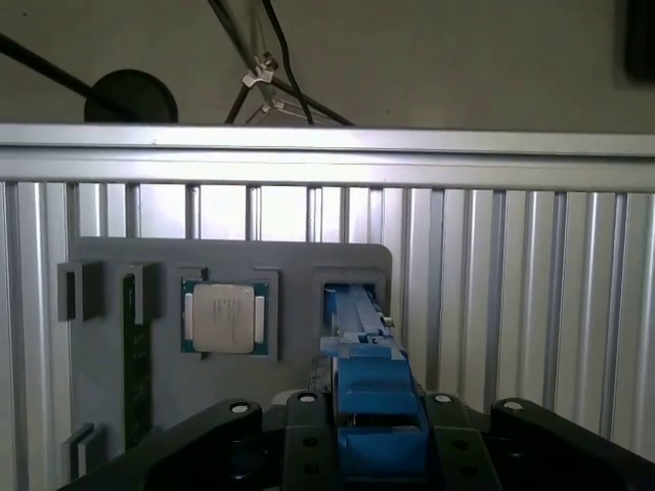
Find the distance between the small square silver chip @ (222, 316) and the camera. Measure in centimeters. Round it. 24 cm
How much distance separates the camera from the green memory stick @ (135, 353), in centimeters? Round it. 24 cm
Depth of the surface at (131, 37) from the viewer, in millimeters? 1065 mm
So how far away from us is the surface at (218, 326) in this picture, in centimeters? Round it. 24 cm
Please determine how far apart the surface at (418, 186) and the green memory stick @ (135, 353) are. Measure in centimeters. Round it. 20 cm
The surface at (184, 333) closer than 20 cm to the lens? nope
